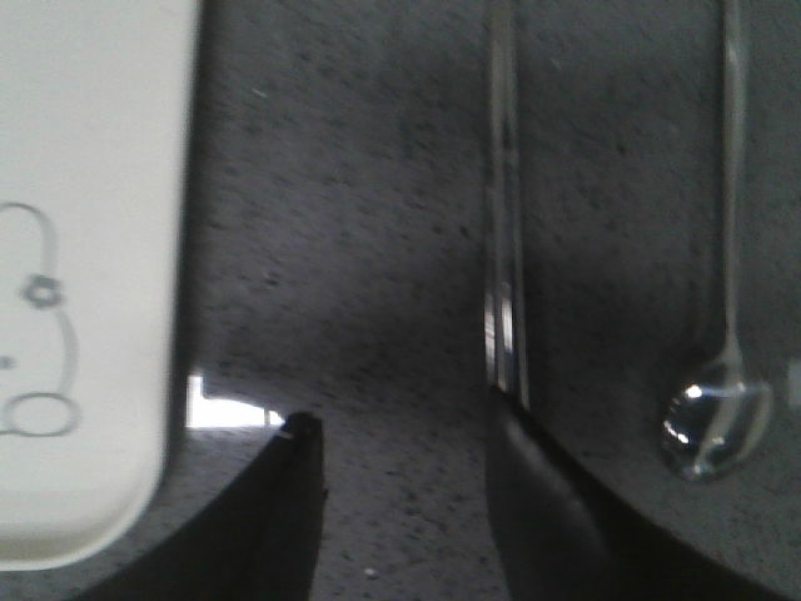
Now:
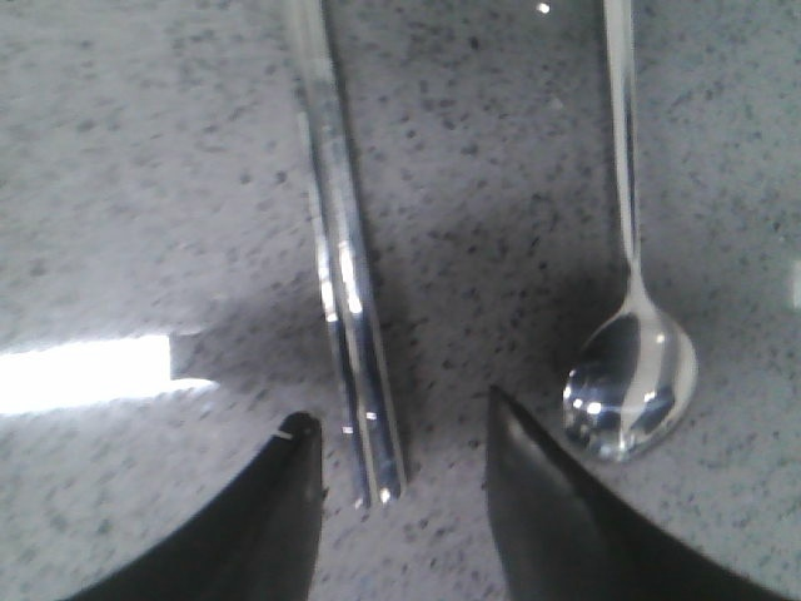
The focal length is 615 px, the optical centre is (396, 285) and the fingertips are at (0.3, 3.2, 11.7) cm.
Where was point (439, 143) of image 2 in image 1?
[586, 218]
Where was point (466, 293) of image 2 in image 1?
[593, 334]
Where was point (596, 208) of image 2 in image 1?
[701, 279]
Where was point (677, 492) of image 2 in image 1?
[745, 511]
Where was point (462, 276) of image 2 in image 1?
[592, 320]
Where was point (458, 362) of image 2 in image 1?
[581, 387]
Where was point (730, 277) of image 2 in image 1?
[797, 342]
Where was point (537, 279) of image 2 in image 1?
[651, 329]
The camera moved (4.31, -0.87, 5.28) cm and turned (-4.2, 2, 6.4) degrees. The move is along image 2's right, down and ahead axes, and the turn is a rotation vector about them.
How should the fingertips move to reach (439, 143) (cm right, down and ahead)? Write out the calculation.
Match in image 1: (586, 218)
Lens distortion: small
Without the rotation = (586, 218) rotated by (4.2, -2, -6.4) degrees = (554, 153)
Shift in x = 554 - 439 = 115 px
Pixels from centre = 554 - 396 = 158 px
Depth = (focal length * move right - pixels from centre * move ahead) / shift = (615 * 4.31 - 158 * 5.28) / 115 = (2650.65 - 834.24) / 115 = 1816.41 / 115 = 15.8 cm
Right of the camera = (x - centre x) * depth / focal length = (439 - 396) * 15.8 / 615 = 1.1 cm
Down from the camera = (y - centre y) * depth / focal length = (143 - 285) * 15.8 / 615 = -3.6 cm
Offset = (right, down, depth) - fingertips = (1.1, -3.6, 15.8) - (0.3, 3.2, 11.7) = (0.8, -6.8, 4.1) cm
Would the fingertips close on that exact spot? no
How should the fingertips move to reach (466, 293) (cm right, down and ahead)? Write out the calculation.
Match in image 1: (593, 334)
Lens distortion: small
Without the rotation = (593, 334) rotated by (4.2, -2, -6.4) degrees = (571, 268)
Shift in x = 571 - 466 = 105 px
Pixels from centre = 571 - 396 = 175 px
Depth = (focal length * move right - pixels from centre * move ahead) / shift = (615 * 4.31 - 175 * 5.28) / 105 = (2650.65 - 924) / 105 = 1726.65 / 105 = 16.4 cm
Right of the camera = (x - centre x) * depth / focal length = (466 - 396) * 16.4 / 615 = 1.9 cm
Down from the camera = (y - centre y) * depth / focal length = (293 - 285) * 16.4 / 615 = 0.2 cm
Offset = (right, down, depth) - fingertips = (1.9, 0.2, 16.4) - (0.3, 3.2, 11.7) = (1.6, -3.0, 4.7) cm
Would the fingertips close on that exact spot? no
